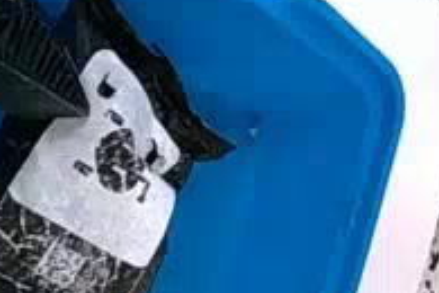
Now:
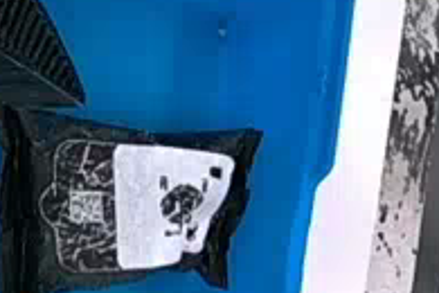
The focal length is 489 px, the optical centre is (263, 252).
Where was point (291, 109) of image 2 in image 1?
[314, 233]
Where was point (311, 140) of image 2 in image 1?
[331, 275]
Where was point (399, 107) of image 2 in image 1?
out of view
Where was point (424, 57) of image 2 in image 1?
out of view
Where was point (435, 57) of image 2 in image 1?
out of view
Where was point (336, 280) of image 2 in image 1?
out of view
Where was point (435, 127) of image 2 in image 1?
out of view
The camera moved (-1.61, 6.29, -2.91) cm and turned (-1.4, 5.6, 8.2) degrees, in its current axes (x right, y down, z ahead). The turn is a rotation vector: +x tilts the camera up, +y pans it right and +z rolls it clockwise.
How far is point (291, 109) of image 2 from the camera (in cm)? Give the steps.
Match in image 1: (314, 233)
Lens distortion: small
With the camera's turn undone = (314, 233) rotated by (1.4, -5.6, -8.2) degrees = (262, 218)
Parallax in y = 218 - 109 = 109 px
Pixels from centre = 218 - 252 = -34 px
Depth = (focal length * move down - pixels from centre * move ahead) / parallax = (489 * 6.29 - (-34) * (-2.91)) / 109 = (3075.81 - 98.94) / 109 = 2976.87 / 109 = 27.3 cm
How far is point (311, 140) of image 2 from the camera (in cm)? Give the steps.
Match in image 1: (331, 275)
Lens distortion: small
With the camera's turn undone = (331, 275) rotated by (1.4, -5.6, -8.2) degrees = (285, 256)
Parallax in y = 256 - 140 = 116 px
Pixels from centre = 256 - 252 = 4 px
Depth = (focal length * move down - pixels from centre * move ahead) / parallax = (489 * 6.29 - 4 * (-2.91)) / 116 = (3075.81 - (-11.64)) / 116 = 3087.45 / 116 = 26.6 cm
